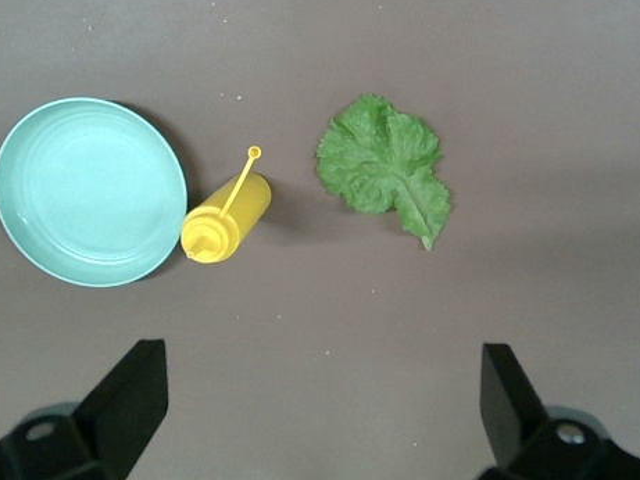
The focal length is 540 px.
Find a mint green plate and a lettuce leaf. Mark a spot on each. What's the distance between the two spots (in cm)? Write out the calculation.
Mint green plate: at (90, 199), depth ≈ 56.4 cm
Lettuce leaf: at (378, 151), depth ≈ 54.2 cm
Difference across the image ≈ 30.6 cm
Depth difference = 56.4 - 54.2 = 2.2 cm
Distance = √(difference across the image² + depth difference²) = √(30.6² + 2.2²) = 30.7 cm
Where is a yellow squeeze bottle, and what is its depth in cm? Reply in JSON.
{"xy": [217, 226], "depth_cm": 41.2}
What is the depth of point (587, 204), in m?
0.558
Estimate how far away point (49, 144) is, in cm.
55.2
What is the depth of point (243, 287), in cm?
58.4
